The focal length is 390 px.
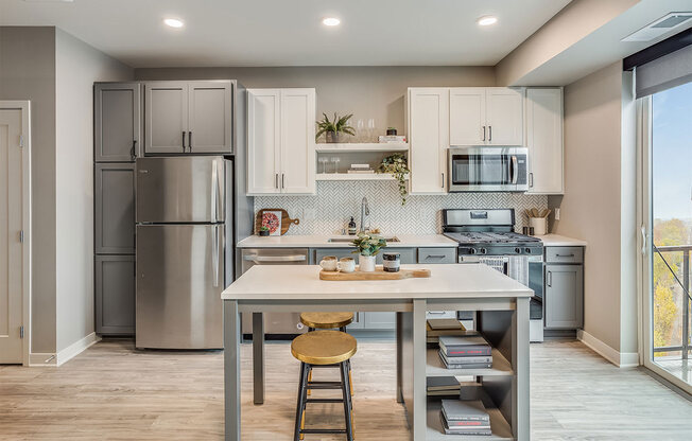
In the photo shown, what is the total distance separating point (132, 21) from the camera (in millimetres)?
3082

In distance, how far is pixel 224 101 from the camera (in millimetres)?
3592

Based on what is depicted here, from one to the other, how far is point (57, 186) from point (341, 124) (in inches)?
99.5

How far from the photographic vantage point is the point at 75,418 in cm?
239

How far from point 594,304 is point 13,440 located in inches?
169

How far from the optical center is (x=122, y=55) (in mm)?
3820

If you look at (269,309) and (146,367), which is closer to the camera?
(269,309)

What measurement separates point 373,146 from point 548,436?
2.74 m

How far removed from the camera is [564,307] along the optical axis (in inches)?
142

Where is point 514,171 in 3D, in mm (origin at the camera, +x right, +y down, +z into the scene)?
(1661, -487, 3811)

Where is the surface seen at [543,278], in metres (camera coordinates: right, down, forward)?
(1.84, 0.54, 3.59)

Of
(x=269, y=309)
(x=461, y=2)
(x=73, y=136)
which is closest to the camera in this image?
(x=269, y=309)

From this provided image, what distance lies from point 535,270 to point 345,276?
89.1 inches

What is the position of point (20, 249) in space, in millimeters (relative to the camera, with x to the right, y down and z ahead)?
(-2639, 237, 3131)

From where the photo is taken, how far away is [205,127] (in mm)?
3619

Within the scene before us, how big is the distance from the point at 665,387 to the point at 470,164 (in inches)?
90.4

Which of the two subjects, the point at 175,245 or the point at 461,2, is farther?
the point at 175,245

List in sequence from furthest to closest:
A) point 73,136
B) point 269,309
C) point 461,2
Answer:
point 73,136
point 461,2
point 269,309

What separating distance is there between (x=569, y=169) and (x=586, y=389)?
6.88 ft

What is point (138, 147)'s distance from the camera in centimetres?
361

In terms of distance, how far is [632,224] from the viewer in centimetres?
309

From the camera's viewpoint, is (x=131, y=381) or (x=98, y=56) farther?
(x=98, y=56)

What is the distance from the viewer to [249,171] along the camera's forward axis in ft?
12.7
